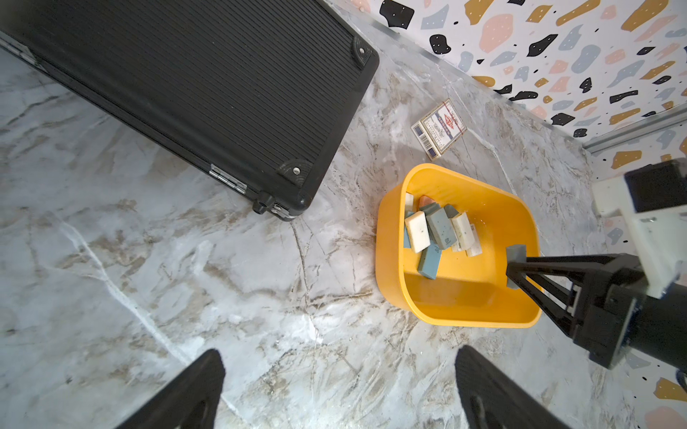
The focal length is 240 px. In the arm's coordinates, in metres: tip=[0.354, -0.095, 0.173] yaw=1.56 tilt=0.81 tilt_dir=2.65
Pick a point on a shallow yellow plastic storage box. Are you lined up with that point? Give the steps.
Shallow yellow plastic storage box: pixel (468, 297)
Going straight down, the gripper lands at: (268, 315)
Error right in the image ~ 0.279 m
Error up in the image ~ 0.009 m
Image right, in the arm's axes = (cos(yaw), sin(yaw)) = (cos(1.56), sin(1.56)) = (0.011, 1.000)
Image up, in the arm's axes = (-sin(yaw), cos(yaw)) = (-1.000, 0.011)
Move = error right * image right + error up * image up = 0.279 * (0.011, 1.000) + 0.009 * (-1.000, 0.011) = (-0.006, 0.279) m
Goal = tip + move = (0.354, -0.095) + (-0.006, 0.279) = (0.348, 0.184) m
Distance to move = sqrt((-0.006)**2 + 0.279**2) = 0.279 m
Lined up (within 0.02 m)? 0.279 >= 0.02, so no
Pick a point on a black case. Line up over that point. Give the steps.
Black case: pixel (239, 82)
Going straight down, the gripper lands at: (268, 315)
Error right in the image ~ -0.046 m
Error up in the image ~ 0.180 m
Image right, in the arm's axes = (cos(yaw), sin(yaw)) = (cos(1.56), sin(1.56)) = (0.011, 1.000)
Image up, in the arm's axes = (-sin(yaw), cos(yaw)) = (-1.000, 0.011)
Move = error right * image right + error up * image up = -0.046 * (0.011, 1.000) + 0.180 * (-1.000, 0.011) = (-0.181, -0.044) m
Goal = tip + move = (0.354, -0.095) + (-0.181, -0.044) = (0.173, -0.139) m
Distance to move = sqrt((-0.181)**2 + (-0.044)**2) = 0.186 m
Lined up to begin with (within 0.02 m)? 0.186 >= 0.02, so no
